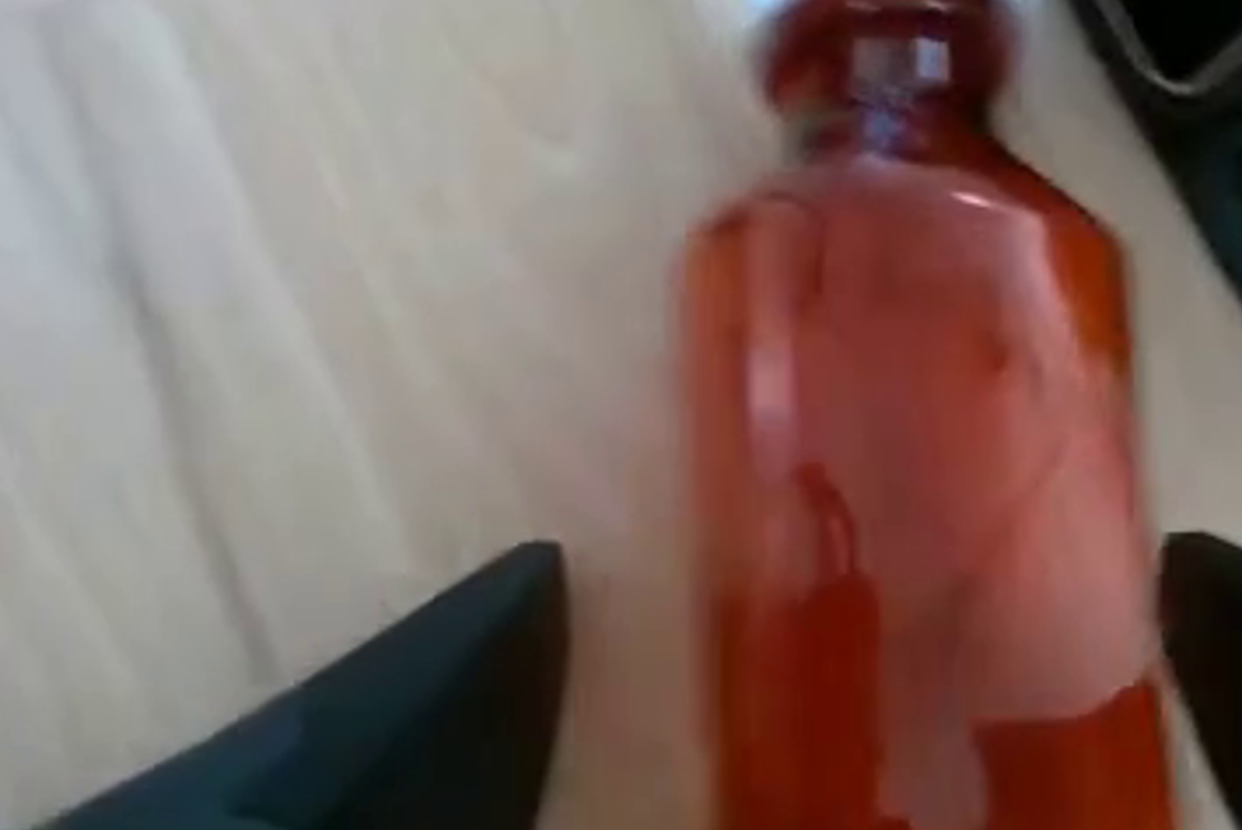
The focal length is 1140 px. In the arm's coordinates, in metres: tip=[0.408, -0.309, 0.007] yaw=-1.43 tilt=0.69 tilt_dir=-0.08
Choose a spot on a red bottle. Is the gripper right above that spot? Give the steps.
Red bottle: pixel (935, 576)
Where the gripper would land: (856, 572)
Error right in the picture ≈ 0.001 m
Error up in the picture ≈ -0.003 m
Picture right, in the arm's axes = (cos(yaw), sin(yaw)) = (cos(-1.43), sin(-1.43)) = (0.140, -0.990)
Picture up, in the arm's axes = (-sin(yaw), cos(yaw)) = (0.990, 0.140)
Move = error right × picture right + error up × picture up = 0.001 × (0.140, -0.990) + (-0.003) × (0.990, 0.140) = (-0.003, -0.001) m
Target = tip + move = (0.408, -0.309) + (-0.003, -0.001) = (0.405, -0.310) m
Distance to move = √((-0.003)² + (-0.001)²) = 0.003 m
Lined up (within 0.02 m)? 0.003 < 0.02, so yes
